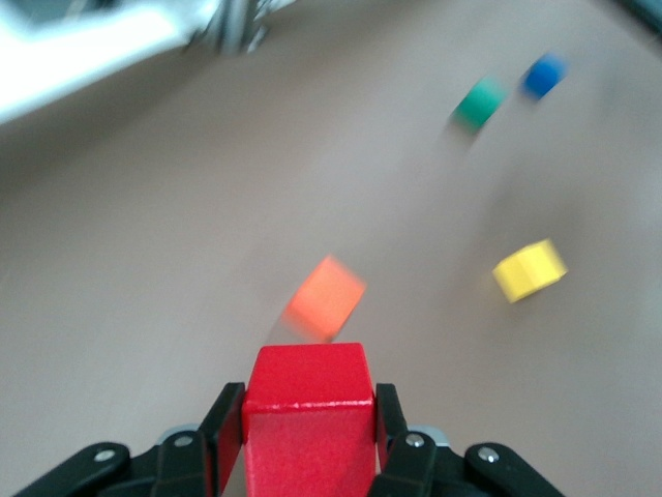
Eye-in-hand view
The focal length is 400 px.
I'm wondering how far pixel (339, 436) is from the green block at pixel (478, 101). -> About 602 millimetres.
Point to the blue block, then give the depth in millimeters. -> (543, 75), 740 millimetres
Find a yellow block and give the pixel. -> (529, 270)
Distance from camera: which is greater, pixel (340, 364) or pixel (234, 168)? -> The farther one is pixel (234, 168).
How far does the camera sit from pixel (94, 272)? -> Pixel (94, 272) sits about 343 millimetres away.
